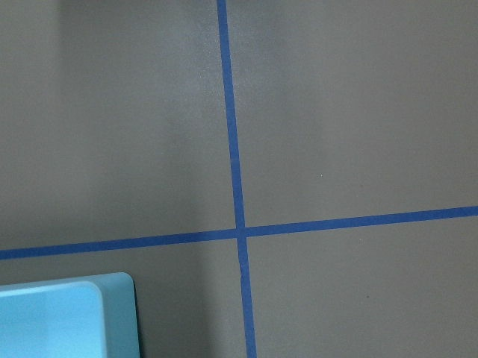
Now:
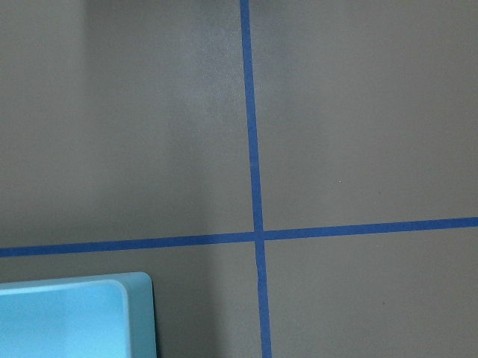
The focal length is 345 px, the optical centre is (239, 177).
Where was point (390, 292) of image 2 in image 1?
[374, 286]
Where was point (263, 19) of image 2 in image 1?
[240, 13]
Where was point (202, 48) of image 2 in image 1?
[179, 44]
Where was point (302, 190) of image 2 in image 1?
[283, 185]
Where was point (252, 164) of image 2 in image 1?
[232, 160]
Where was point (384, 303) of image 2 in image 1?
[368, 297]
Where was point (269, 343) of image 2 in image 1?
[253, 340]
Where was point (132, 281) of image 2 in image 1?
[112, 282]
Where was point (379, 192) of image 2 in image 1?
[362, 185]
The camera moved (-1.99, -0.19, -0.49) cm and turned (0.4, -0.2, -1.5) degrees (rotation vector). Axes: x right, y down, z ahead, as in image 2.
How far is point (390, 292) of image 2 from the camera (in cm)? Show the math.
Match in image 1: (374, 286)
Lens distortion: small
Without the rotation = (374, 286) rotated by (-0.4, 0.2, 1.5) degrees = (373, 292)
Shift in x = 373 − 390 = -17 px
Pixels from centre = 373 − 239 = 134 px
Depth = (focal length × move right − pixels from centre × move ahead) ÷ shift = (345 × (-1.99) − 134 × (-0.49)) ÷ (-17) = (-686.55 − (-65.66)) ÷ (-17) = -620.89 ÷ (-17) = 36.5 cm
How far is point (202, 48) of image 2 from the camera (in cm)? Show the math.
Match in image 1: (179, 44)
Lens distortion: small
Without the rotation = (179, 44) rotated by (-0.4, 0.2, 1.5) degrees = (184, 45)
Shift in x = 184 − 202 = -18 px
Pixels from centre = 184 − 239 = -55 px
Depth = (focal length × move right − pixels from centre × move ahead) ÷ shift = (345 × (-1.99) − (-55) × (-0.49)) ÷ (-18) = (-686.55 − 26.95) ÷ (-18) = -713.5 ÷ (-18) = 39.6 cm
